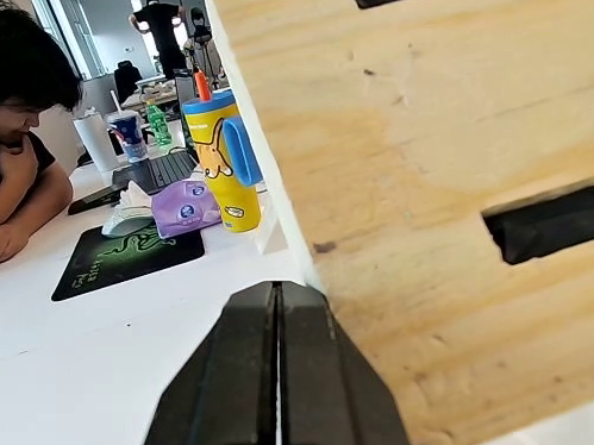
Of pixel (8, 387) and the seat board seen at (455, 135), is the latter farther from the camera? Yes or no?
no

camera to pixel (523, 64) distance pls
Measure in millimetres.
around 117 mm

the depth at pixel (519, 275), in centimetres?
around 9.3 cm

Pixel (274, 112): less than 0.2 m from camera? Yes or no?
yes

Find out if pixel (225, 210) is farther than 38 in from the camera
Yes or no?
no

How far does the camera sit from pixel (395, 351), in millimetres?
around 85 mm

